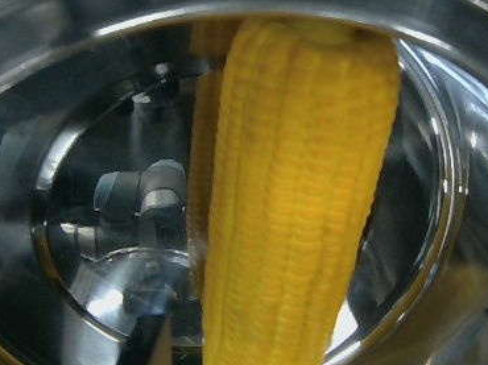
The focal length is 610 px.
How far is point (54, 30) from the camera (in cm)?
11.3
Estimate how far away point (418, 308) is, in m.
0.250
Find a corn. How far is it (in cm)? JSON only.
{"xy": [310, 90], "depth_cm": 16.4}
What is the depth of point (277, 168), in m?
0.176
